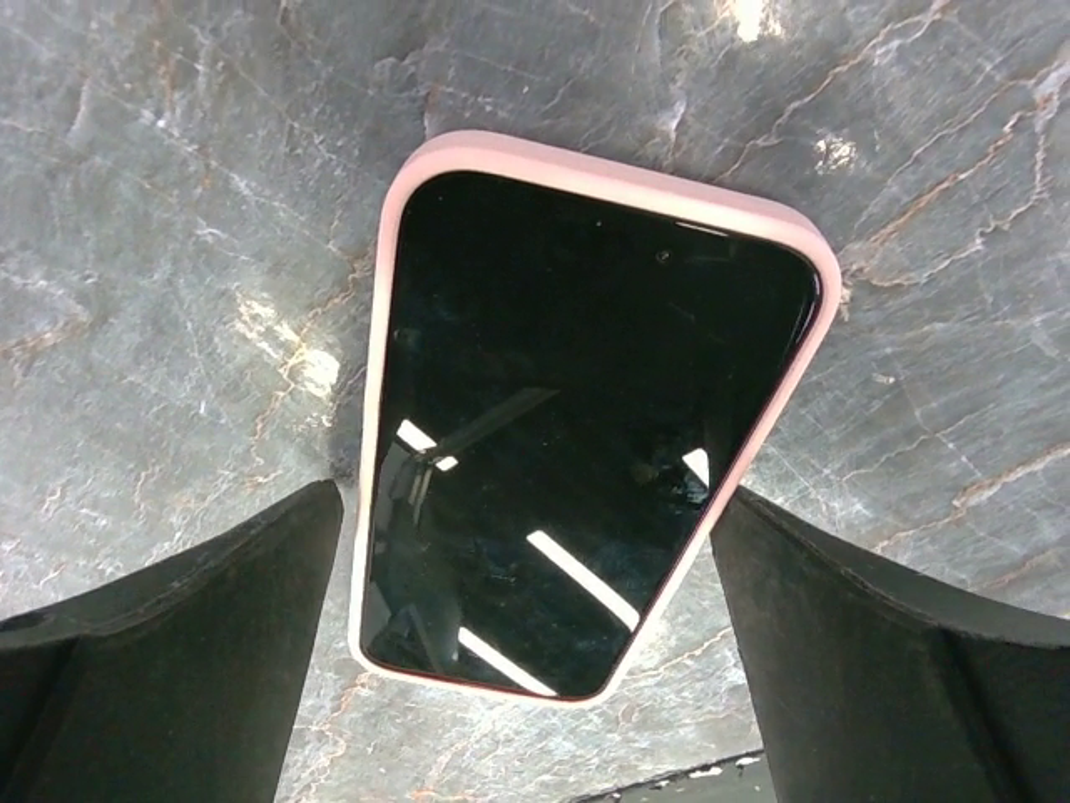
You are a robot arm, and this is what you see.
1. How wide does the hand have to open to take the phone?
76 mm.
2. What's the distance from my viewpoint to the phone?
114 mm.
